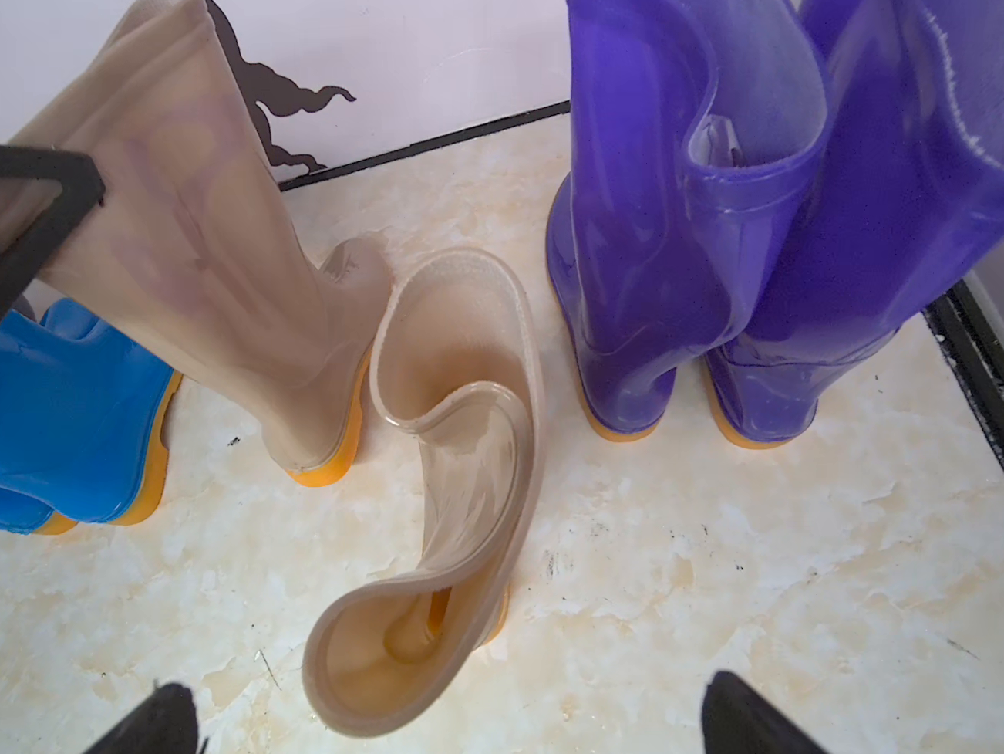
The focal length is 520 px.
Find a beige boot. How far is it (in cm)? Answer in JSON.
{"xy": [187, 265], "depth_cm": 26.3}
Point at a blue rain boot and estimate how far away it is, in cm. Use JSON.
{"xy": [38, 420], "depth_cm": 38.4}
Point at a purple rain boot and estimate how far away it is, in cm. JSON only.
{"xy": [985, 105], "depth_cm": 14.4}
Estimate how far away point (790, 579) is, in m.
0.34
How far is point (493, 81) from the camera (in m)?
0.57
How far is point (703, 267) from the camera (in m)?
0.23
